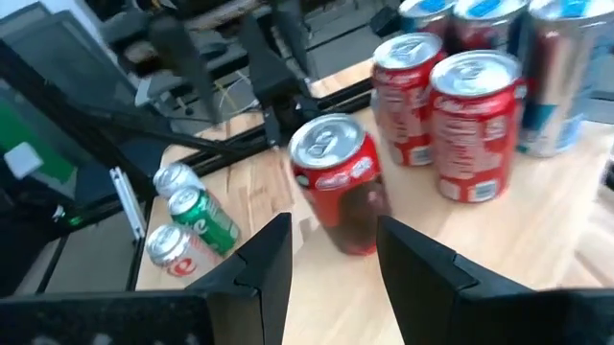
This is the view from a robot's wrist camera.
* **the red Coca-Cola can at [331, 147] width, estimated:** 5.9 cm
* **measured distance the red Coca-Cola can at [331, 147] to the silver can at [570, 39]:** 18.2 cm
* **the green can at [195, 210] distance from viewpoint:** 45.8 cm
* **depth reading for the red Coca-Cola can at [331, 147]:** 22.0 cm
